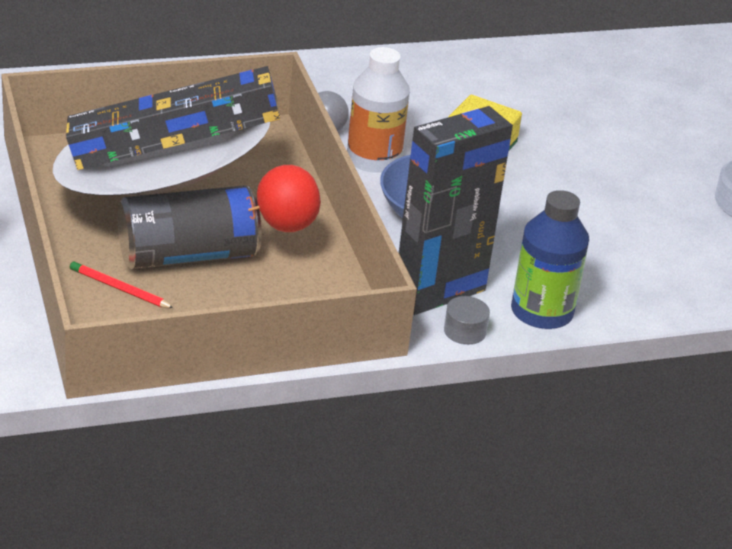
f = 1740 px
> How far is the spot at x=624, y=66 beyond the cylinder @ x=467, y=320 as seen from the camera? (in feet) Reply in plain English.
Something like 1.4 feet.
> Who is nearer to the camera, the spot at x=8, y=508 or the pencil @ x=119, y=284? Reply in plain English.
Pretty sure it's the pencil @ x=119, y=284.
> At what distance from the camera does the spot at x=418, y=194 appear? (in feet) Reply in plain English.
Looks like 5.0 feet.
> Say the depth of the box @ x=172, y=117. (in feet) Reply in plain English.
Somewhere near 5.2 feet.
